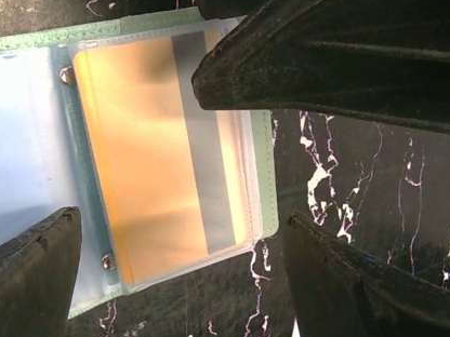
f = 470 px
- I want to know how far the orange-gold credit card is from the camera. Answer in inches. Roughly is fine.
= 7
